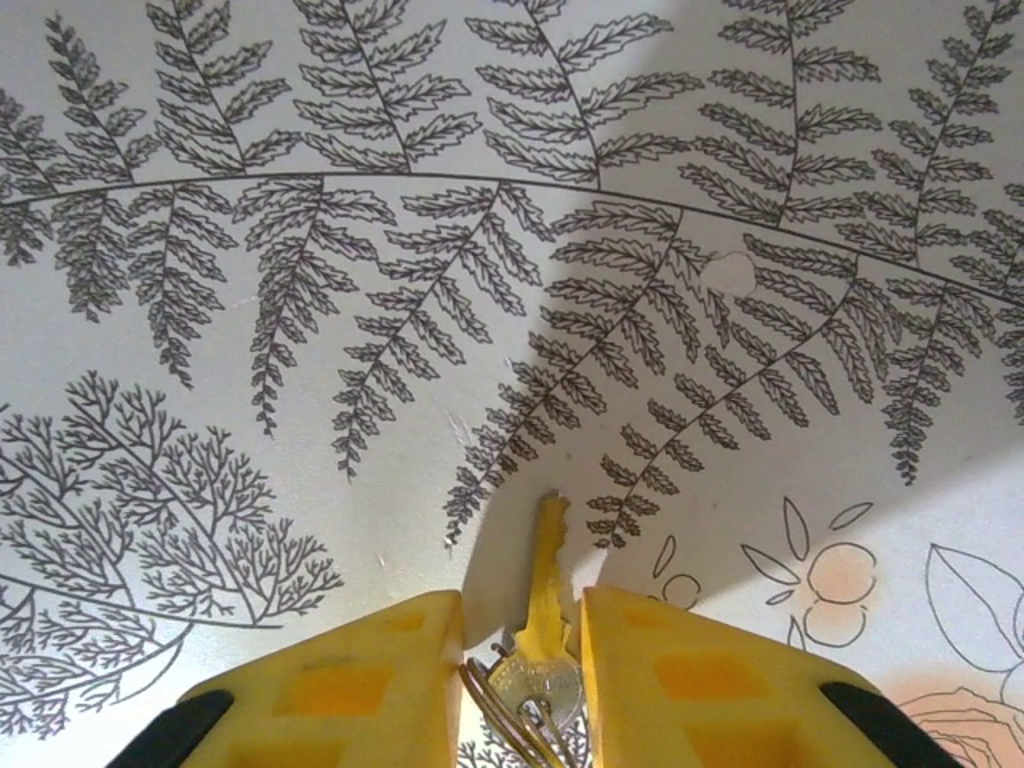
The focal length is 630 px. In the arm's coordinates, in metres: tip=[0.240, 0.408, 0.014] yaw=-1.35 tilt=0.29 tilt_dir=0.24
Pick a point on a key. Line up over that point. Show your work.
Key: at (548, 584)
Where the gripper would land: (524, 621)
Gap right in the picture: about 0.003 m
Gap up in the picture: about 0.005 m
Picture right, in the arm's axes = (cos(yaw), sin(yaw)) = (cos(-1.35), sin(-1.35)) = (0.219, -0.976)
Picture up, in the arm's axes = (-sin(yaw), cos(yaw)) = (0.976, 0.219)
Move = gap right * picture right + gap up * picture up = 0.003 * (0.219, -0.976) + 0.005 * (0.976, 0.219) = (0.006, -0.002) m
Target = tip + move = (0.240, 0.408) + (0.006, -0.002) = (0.246, 0.406) m
Length of the move = sqrt(0.006^2 + (-0.002)^2) = 0.006 m
Lined up to begin with (within 0.02 m)? 0.006 < 0.02, so yes
